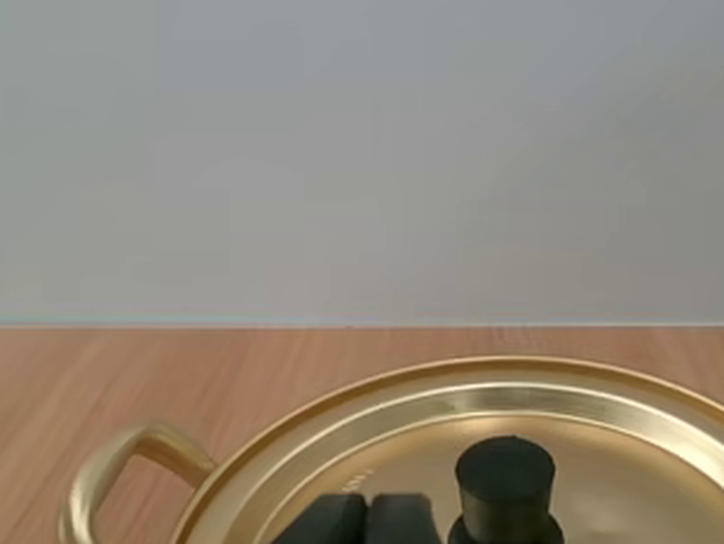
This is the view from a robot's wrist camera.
<question>Are the camera and the spot at (575, 130) separated by more than 260 mm? (yes/no)</question>
<answer>Yes.</answer>
<question>What's the 3D distance the spot at (134, 111) to the spot at (294, 104)? Tell me briefly.</question>
<answer>Roughly 69 mm.</answer>
<question>Give me the direct distance from the spot at (701, 334) to the spot at (209, 411). Tell me briefly.</question>
<answer>Somewhere around 221 mm.</answer>
<question>Give the 3D distance separating the spot at (575, 130) and the spot at (608, 139). Tell me briefly.</question>
<answer>About 15 mm.</answer>
<question>depth from camera for the spot at (294, 104)
Answer in a sentence.</question>
<answer>I'd estimate 397 mm.</answer>
<question>How far back from the lens is the spot at (209, 411)? Answer in a sentence.</question>
<answer>It's roughly 390 mm from the lens.</answer>
<question>How far away from the viewer does the spot at (90, 409) sit? Tell me briefly.</question>
<answer>Maybe 401 mm.</answer>
